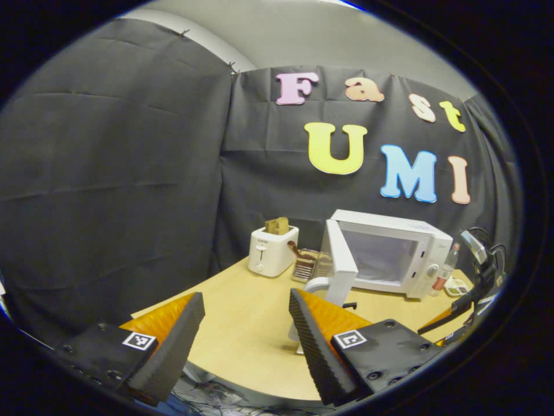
**Question:** What depth would a depth sensor at the camera report for the white toaster at column 273, row 250, in centimetres? No need to be exact. Leave out the unit.
**Answer:** 61

**Question:** the depth at pixel column 280, row 247, in centimetres? No need to be exact. Leave out the unit.
**Answer:** 62

**Question:** Pixel column 217, row 90 — depth, in centimetres? No need to be exact. Leave out the unit.
**Answer:** 91

**Question:** From the camera, how far is pixel column 153, row 186, in centimetres? No need to be exact. Leave out the unit.
**Answer:** 63

**Question:** how far is it pixel column 147, row 93 to the white toaster at column 273, row 250
(in centimetres) No need to be exact. Leave out the unit.
**Answer:** 91

